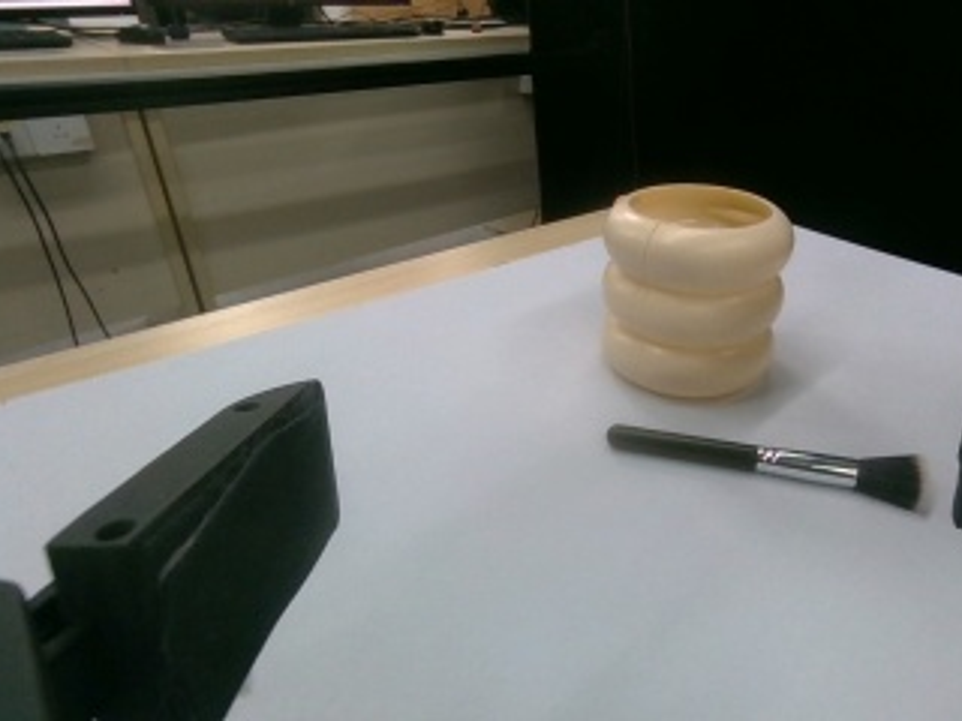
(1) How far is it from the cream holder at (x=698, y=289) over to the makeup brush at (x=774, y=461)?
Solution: 9.2 centimeters
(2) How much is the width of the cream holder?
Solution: 9.6 centimeters
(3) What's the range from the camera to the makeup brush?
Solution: 31.1 centimeters
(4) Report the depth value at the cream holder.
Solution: 32.9 centimeters
